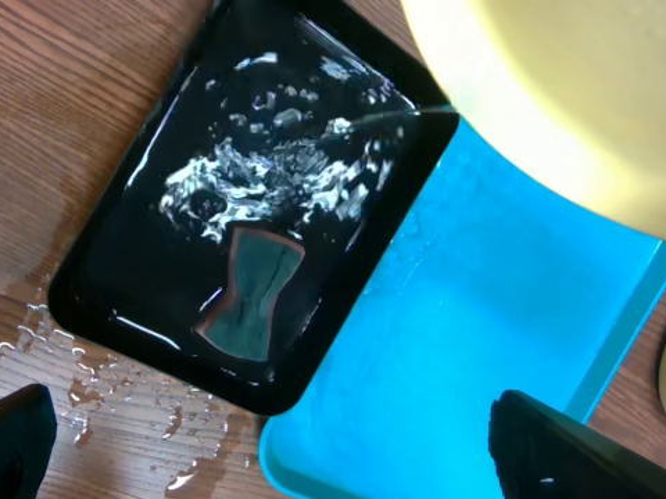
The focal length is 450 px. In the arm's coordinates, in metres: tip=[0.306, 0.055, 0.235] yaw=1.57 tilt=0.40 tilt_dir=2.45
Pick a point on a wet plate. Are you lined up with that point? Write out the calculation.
Wet plate: pixel (289, 146)
Where the gripper would land: (184, 249)
Offset right in the picture ≈ 0.076 m
Offset up in the picture ≈ 0.074 m
Picture right, in the arm's axes = (cos(yaw), sin(yaw)) = (cos(1.57), sin(1.57)) = (0.001, 1.000)
Picture up, in the arm's axes = (-sin(yaw), cos(yaw)) = (-1.000, 0.001)
Move = offset right * picture right + offset up * picture up = 0.076 * (0.001, 1.000) + 0.074 * (-1.000, 0.001) = (-0.074, 0.076) m
Target = tip + move = (0.306, 0.055) + (-0.074, 0.076) = (0.232, 0.131) m
Length of the move = sqrt((-0.074)^2 + 0.076^2) = 0.106 m
Lined up (within 0.02 m)? 0.106 >= 0.02, so no
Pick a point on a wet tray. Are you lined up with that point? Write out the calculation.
Wet tray: pixel (511, 295)
Where the gripper would land: (184, 249)
Offset right in the picture ≈ 0.287 m
Offset up in the picture ≈ -0.051 m
Picture right, in the arm's axes = (cos(yaw), sin(yaw)) = (cos(1.57), sin(1.57)) = (0.001, 1.000)
Picture up, in the arm's axes = (-sin(yaw), cos(yaw)) = (-1.000, 0.001)
Move = offset right * picture right + offset up * picture up = 0.287 * (0.001, 1.000) + (-0.051) * (-1.000, 0.001) = (0.051, 0.287) m
Target = tip + move = (0.306, 0.055) + (0.051, 0.287) = (0.357, 0.342) m
Length of the move = sqrt(0.051^2 + 0.287^2) = 0.291 m
Lined up (within 0.02 m)? 0.291 >= 0.02, so no
